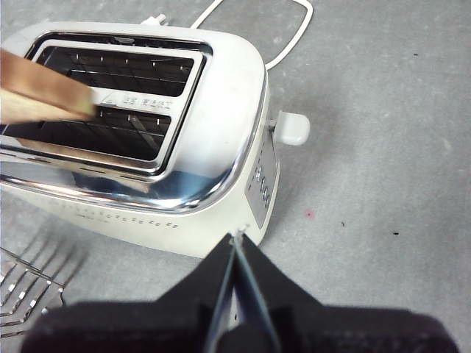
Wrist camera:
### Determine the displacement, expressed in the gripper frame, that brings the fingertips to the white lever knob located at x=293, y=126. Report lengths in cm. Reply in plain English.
Should be 4.3 centimetres right, 1.2 centimetres up and 15.1 centimetres forward.

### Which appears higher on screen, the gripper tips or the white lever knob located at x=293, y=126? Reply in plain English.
In the image, the white lever knob located at x=293, y=126 appears higher than the gripper tips.

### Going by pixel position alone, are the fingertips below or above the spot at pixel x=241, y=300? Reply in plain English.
In the picture, the fingertips are above the spot at pixel x=241, y=300.

